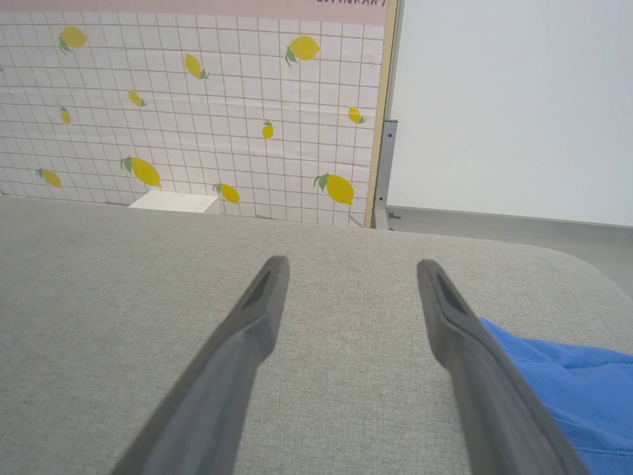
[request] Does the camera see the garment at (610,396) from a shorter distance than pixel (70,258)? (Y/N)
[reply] Y.
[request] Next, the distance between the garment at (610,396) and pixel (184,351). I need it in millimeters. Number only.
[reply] 316
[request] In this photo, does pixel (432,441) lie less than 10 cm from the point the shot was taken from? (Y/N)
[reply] N.
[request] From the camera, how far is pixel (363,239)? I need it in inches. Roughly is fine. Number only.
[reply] 16
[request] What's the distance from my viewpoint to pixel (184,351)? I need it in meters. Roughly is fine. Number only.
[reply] 0.26
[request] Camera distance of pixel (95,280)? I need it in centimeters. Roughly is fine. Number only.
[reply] 32
